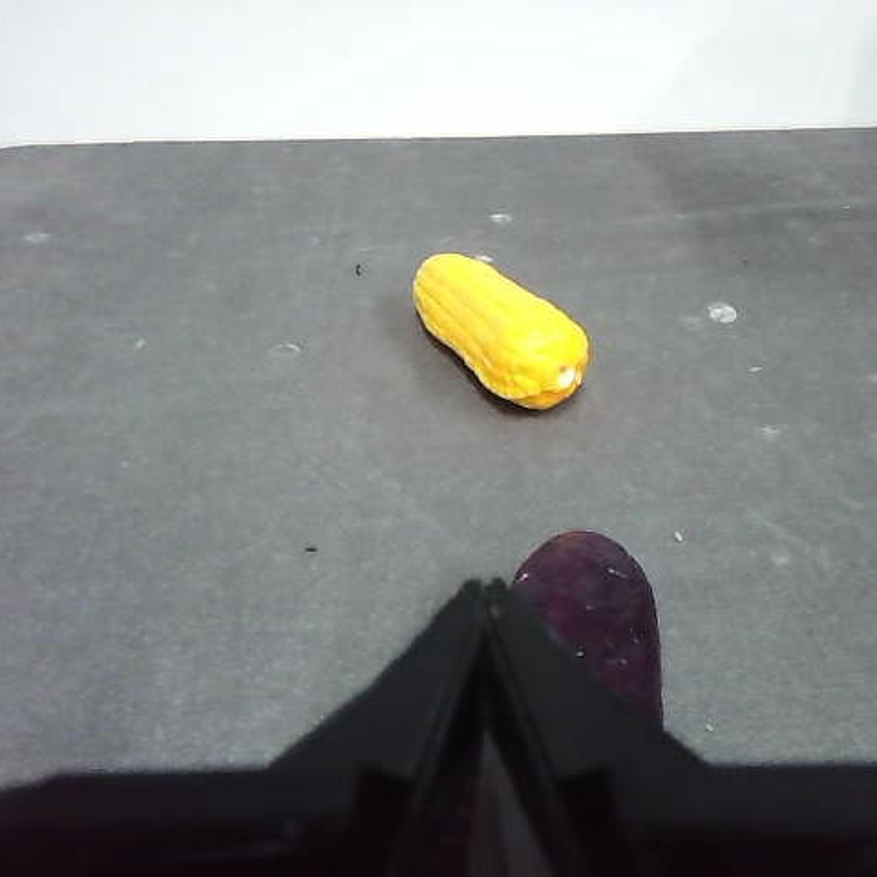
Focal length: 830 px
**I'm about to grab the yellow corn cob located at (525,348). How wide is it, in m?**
0.045 meters

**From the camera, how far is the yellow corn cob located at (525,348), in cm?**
35.2 centimeters

